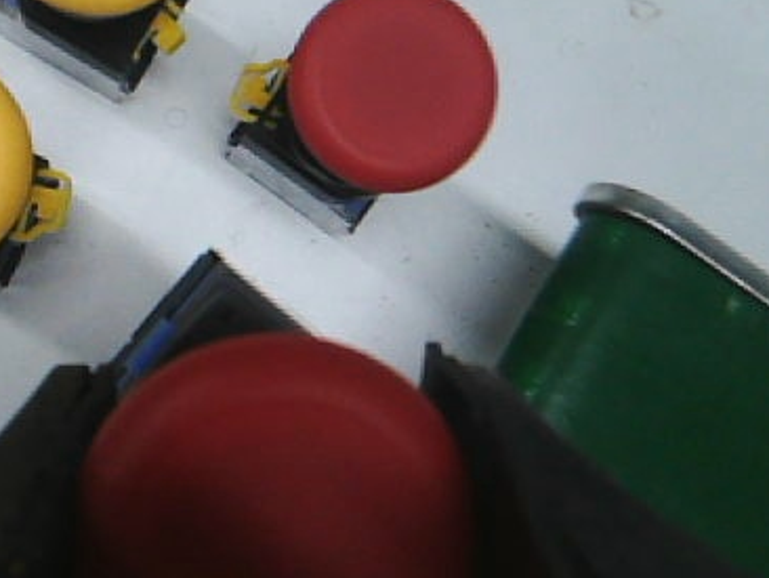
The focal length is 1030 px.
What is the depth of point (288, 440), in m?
0.099
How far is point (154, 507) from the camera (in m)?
0.098
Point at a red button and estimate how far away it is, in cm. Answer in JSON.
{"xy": [393, 80], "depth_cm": 18.3}
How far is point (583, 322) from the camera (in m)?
0.192
